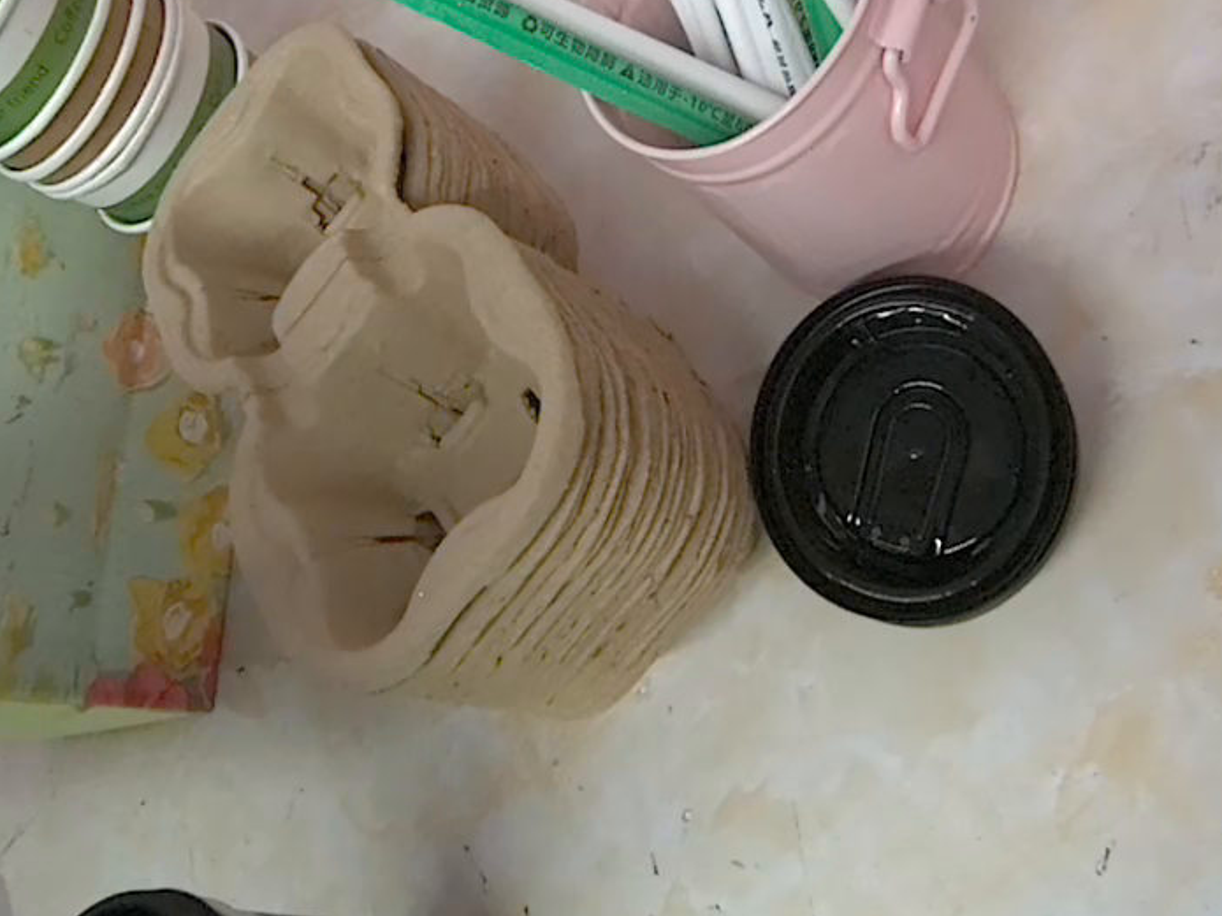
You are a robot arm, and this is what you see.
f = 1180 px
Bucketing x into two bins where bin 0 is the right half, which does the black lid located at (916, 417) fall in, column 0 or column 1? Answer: column 0
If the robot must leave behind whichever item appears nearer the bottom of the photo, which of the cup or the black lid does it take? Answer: the cup
